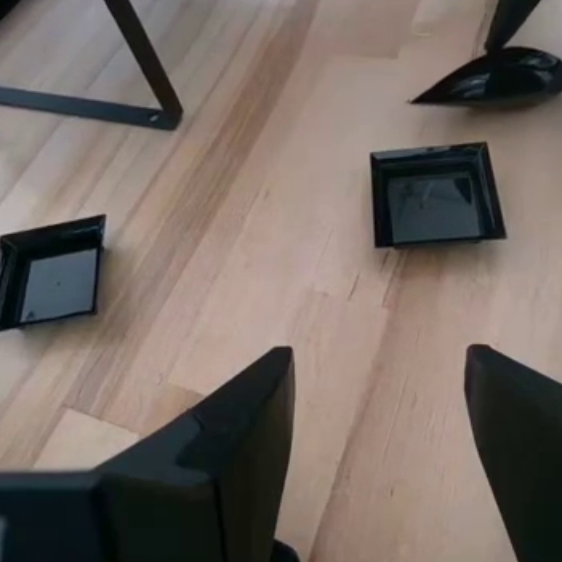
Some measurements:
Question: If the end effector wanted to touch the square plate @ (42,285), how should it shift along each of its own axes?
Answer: left: 172 mm; down: 42 mm; forward: 168 mm

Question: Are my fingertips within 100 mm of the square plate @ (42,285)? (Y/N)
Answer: N

